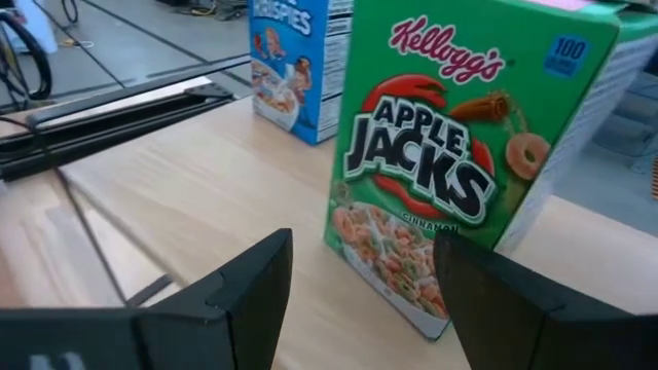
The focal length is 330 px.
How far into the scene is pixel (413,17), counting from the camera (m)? 0.09
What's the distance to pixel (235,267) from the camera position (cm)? 7
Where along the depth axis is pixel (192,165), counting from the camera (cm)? 21
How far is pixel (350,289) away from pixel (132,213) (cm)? 12
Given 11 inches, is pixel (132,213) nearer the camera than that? Yes.
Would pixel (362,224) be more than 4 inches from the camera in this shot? Yes.
